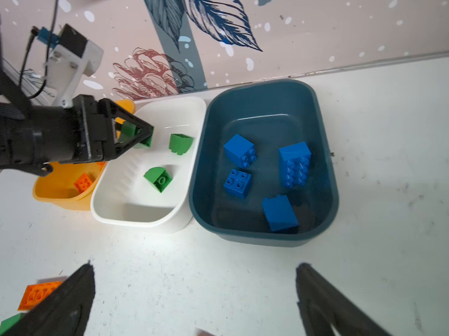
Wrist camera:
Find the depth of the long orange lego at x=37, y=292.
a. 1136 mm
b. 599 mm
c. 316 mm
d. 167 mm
c.

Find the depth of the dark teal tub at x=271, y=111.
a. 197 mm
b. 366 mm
b.

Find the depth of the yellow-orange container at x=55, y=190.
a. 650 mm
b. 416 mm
b.

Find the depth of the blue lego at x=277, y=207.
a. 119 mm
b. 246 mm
b.

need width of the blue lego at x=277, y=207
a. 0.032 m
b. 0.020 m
a.

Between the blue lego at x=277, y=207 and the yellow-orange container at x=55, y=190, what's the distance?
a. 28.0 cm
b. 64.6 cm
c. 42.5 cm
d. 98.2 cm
c.

